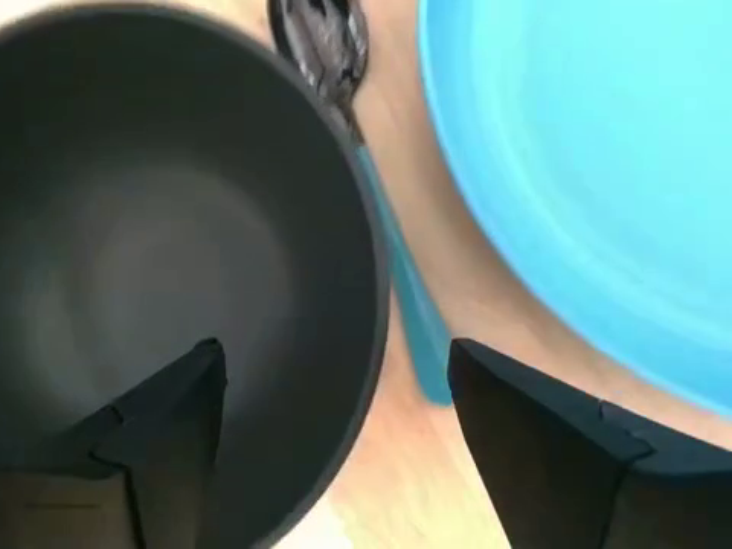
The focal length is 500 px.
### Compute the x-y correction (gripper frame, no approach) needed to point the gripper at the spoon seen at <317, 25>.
left 0.3 cm; up 8.1 cm

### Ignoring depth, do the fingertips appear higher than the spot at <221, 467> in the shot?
yes

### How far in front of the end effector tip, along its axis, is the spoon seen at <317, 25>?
9.9 cm

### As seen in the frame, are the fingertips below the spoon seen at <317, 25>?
yes

